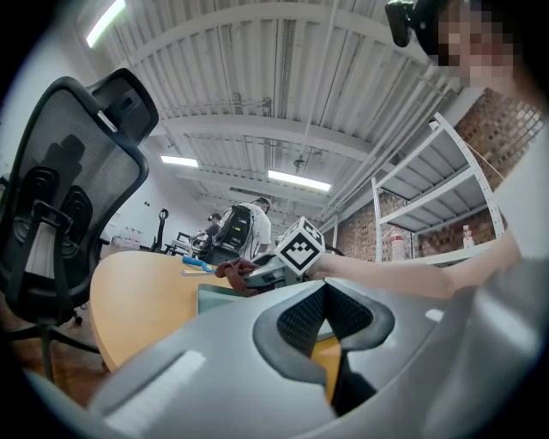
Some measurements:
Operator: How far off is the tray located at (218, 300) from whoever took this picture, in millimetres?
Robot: 241 millimetres
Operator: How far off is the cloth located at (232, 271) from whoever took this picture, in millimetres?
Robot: 251 millimetres
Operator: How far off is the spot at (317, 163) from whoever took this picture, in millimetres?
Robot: 2494 millimetres
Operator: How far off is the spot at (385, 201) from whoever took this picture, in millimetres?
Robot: 1737 millimetres
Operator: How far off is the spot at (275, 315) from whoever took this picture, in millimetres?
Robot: 59 millimetres
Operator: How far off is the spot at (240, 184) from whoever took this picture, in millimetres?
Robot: 3483 millimetres
